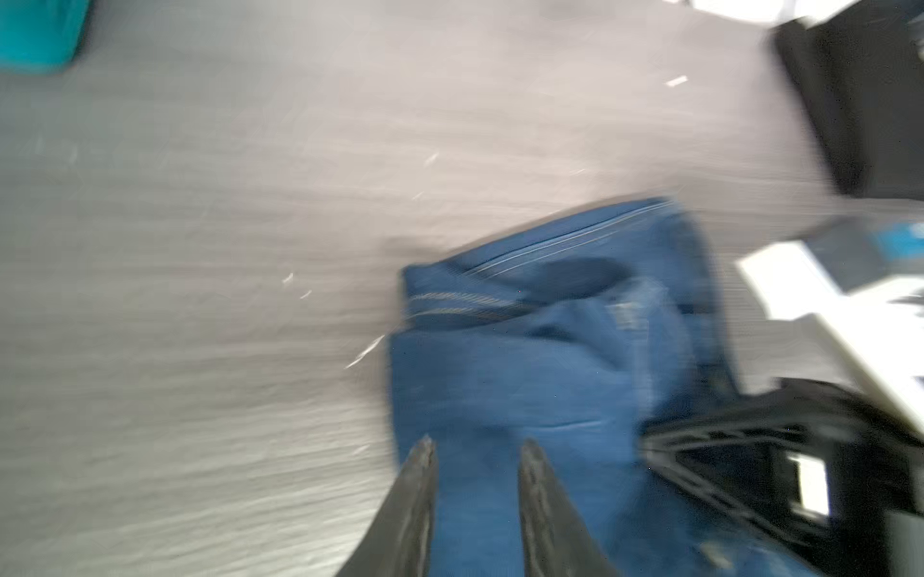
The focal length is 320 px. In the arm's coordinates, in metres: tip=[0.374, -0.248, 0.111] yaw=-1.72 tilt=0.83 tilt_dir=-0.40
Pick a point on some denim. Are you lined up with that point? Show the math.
Denim: at (559, 341)
Where the gripper would land if lowered straight down: (426, 431)
Error right in the picture: about 0.067 m
Error up in the picture: about 0.042 m
Picture right, in the arm's axes = (cos(yaw), sin(yaw)) = (cos(-1.72), sin(-1.72)) = (-0.149, -0.989)
Picture up, in the arm's axes = (-sin(yaw), cos(yaw)) = (0.989, -0.149)
Move = error right * picture right + error up * picture up = 0.067 * (-0.149, -0.989) + 0.042 * (0.989, -0.149) = (0.032, -0.073) m
Goal = tip + move = (0.374, -0.248) + (0.032, -0.073) = (0.406, -0.321) m
Distance to move = sqrt(0.032^2 + (-0.073)^2) = 0.080 m
Lined up (within 0.02 m)? 0.080 >= 0.02, so no
